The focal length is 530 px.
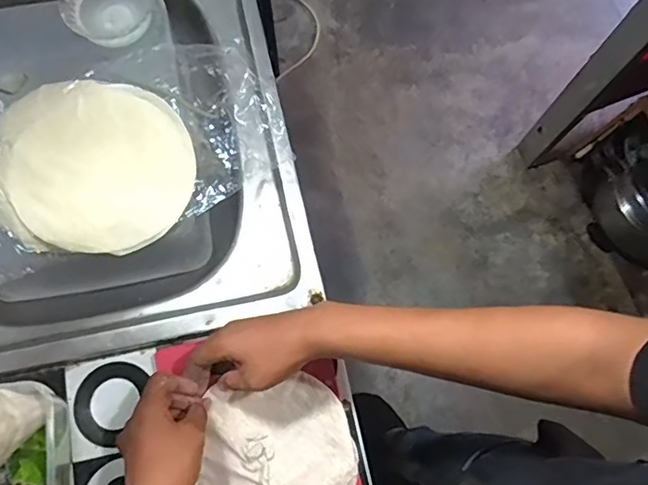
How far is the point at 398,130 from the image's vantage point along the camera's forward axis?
161.4 cm

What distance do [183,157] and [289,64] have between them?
110.7 cm

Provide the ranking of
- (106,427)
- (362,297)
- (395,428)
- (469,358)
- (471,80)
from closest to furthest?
(469,358) < (106,427) < (395,428) < (362,297) < (471,80)

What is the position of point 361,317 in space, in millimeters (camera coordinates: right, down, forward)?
(31, 63, 455)

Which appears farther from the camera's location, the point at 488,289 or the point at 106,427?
the point at 488,289

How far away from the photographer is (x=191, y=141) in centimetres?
59.3

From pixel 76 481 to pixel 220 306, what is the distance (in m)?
0.228

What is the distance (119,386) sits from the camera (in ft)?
1.856

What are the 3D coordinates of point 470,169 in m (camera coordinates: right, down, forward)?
(0.432, -0.219, 1.593)

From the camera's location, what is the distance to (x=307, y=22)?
1695 millimetres

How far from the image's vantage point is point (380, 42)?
5.684ft

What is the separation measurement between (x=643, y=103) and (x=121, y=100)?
1223 mm

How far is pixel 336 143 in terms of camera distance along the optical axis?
1.577 metres

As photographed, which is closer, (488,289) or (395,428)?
(395,428)

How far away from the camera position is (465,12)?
6.108 ft

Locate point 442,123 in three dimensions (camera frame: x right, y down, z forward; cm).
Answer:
(36.4, -36.9, 165.2)

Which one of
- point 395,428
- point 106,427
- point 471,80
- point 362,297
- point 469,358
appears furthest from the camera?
point 471,80

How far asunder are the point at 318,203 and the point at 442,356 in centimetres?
111.6

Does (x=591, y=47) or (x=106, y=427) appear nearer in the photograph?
(x=106, y=427)

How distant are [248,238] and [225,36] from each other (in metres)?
0.279

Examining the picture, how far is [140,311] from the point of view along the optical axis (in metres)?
0.582

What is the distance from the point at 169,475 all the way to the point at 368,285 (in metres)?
1.062

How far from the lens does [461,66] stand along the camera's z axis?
5.596ft
